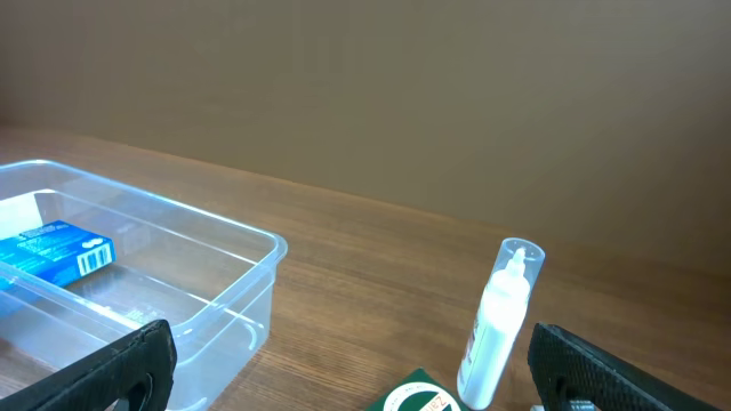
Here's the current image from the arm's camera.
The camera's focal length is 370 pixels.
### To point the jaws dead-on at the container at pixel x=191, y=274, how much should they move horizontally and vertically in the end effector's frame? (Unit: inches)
Move 6.8 inches left and 5.8 inches down.

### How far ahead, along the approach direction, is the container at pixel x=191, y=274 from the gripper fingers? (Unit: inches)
The container at pixel x=191, y=274 is 9.3 inches ahead.

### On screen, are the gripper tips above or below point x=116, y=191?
The gripper tips appear below point x=116, y=191 in the image.

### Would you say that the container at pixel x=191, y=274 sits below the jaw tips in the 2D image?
No.

